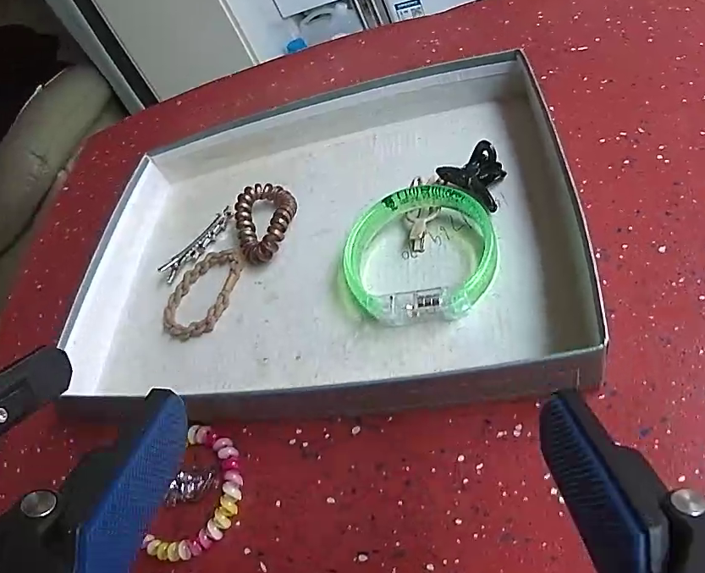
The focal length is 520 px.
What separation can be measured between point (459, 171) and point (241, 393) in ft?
0.508

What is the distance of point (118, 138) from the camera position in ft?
1.691

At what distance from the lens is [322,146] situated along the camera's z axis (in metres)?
0.351

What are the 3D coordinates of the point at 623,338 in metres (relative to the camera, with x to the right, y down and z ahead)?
(0.115, 0.023, 0.201)

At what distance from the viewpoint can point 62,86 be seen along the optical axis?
0.966 metres

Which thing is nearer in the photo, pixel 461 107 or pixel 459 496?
pixel 459 496

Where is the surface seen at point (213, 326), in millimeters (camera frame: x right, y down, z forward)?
(-78, 23, 285)

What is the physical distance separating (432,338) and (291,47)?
1.121m

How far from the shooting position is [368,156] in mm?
325

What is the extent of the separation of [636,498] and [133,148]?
20.52 inches

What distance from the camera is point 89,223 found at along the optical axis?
0.427 metres

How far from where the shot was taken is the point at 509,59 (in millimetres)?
291

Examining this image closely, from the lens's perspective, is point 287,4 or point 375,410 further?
point 287,4

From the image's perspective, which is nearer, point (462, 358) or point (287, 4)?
point (462, 358)

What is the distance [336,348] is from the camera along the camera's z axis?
0.249 m

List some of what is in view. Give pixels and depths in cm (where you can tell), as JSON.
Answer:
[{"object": "green bangle", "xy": [422, 257]}, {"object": "shallow grey tray", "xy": [578, 232], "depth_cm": 20.5}]

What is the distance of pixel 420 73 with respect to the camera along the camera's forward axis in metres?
0.309

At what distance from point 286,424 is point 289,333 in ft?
0.158
